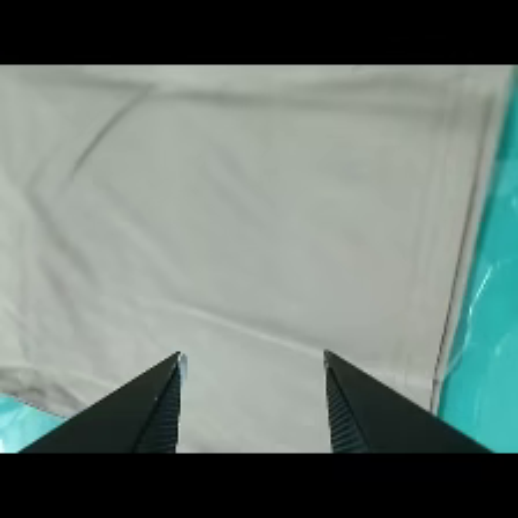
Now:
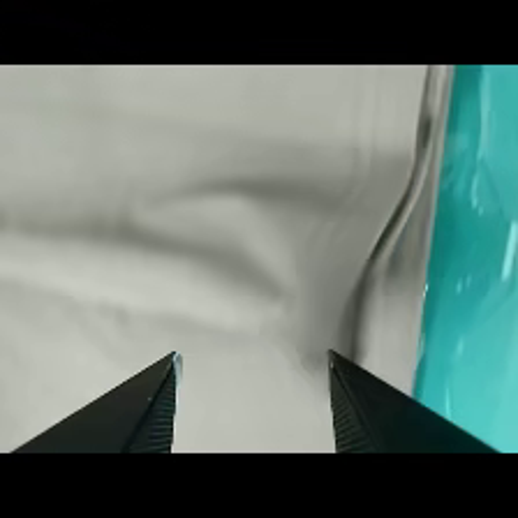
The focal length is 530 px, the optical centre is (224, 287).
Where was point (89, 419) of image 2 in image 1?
on the gripper
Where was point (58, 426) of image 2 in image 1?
on the gripper
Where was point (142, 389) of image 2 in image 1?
on the gripper
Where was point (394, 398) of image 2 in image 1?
on the gripper
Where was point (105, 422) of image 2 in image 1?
on the gripper
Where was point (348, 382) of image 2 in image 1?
on the gripper
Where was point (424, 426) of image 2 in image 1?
on the gripper
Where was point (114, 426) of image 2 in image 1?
on the gripper
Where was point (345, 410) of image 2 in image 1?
on the gripper
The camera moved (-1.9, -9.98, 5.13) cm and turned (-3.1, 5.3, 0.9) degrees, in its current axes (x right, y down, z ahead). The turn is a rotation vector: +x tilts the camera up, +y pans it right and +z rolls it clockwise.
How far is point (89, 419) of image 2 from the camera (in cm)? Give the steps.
In image 1: it moves with the camera, so can't triangulate
Depth ≈ 11.6 cm
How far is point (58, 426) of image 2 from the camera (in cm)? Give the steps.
In image 1: it moves with the camera, so can't triangulate
Depth ≈ 11.3 cm
